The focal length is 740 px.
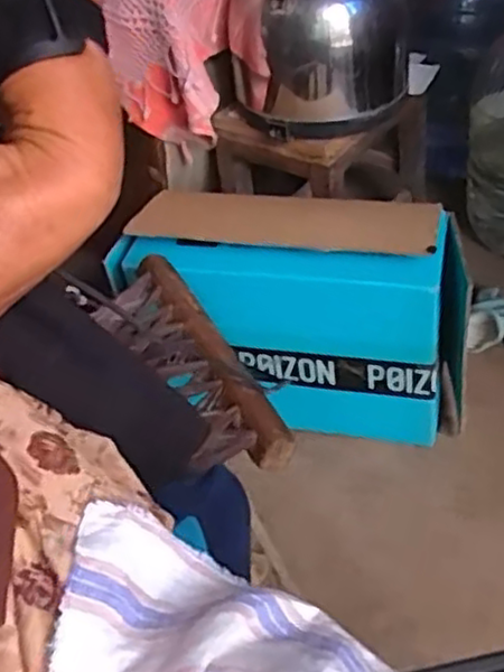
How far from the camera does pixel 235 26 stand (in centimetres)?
90.6

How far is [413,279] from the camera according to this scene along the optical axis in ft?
2.49

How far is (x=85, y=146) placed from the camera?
28.5 centimetres

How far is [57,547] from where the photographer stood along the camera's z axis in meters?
0.29

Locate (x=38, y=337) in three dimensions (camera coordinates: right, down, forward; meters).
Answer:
(-0.122, -0.002, 0.440)

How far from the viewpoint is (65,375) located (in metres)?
0.45

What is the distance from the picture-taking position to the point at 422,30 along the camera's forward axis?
49.56 inches

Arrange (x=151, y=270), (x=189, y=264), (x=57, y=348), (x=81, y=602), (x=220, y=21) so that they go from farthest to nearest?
(x=220, y=21) > (x=189, y=264) > (x=151, y=270) > (x=57, y=348) > (x=81, y=602)

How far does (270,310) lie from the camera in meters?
0.84

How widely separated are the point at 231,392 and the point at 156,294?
0.538 ft

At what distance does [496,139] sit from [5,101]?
0.94 meters

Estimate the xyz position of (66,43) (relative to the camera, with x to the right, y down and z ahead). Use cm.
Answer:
(-7.5, -11.7, 28.3)

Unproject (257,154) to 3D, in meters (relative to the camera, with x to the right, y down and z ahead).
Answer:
(0.007, -0.246, 0.968)

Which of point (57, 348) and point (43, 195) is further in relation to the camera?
point (57, 348)

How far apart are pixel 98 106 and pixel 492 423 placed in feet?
2.58

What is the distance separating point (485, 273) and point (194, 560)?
94.1cm

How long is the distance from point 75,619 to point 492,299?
35.18 inches

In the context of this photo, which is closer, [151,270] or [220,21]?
[151,270]

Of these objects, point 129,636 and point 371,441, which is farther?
point 371,441

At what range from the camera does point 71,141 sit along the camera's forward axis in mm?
283

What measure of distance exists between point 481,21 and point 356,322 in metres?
0.69

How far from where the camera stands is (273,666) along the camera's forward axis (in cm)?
28.2

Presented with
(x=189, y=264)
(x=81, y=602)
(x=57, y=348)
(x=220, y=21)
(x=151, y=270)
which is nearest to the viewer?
(x=81, y=602)
